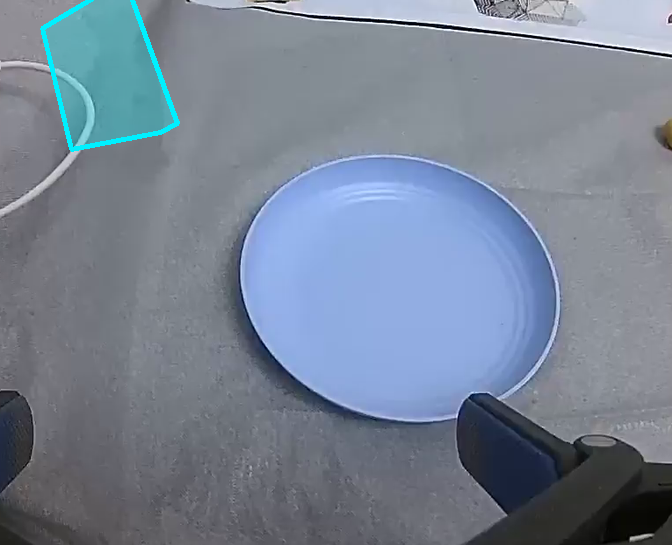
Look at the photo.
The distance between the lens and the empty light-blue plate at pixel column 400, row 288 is 40.2 centimetres.
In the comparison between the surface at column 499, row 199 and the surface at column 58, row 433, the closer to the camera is the surface at column 58, row 433.
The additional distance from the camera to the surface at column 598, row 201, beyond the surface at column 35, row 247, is 16.7 centimetres.
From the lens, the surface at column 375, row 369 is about 36.8 centimetres away.
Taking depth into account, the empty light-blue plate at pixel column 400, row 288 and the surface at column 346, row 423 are 9.5 centimetres apart.
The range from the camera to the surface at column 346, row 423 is 35.0 centimetres.
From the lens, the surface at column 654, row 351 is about 39.2 centimetres away.
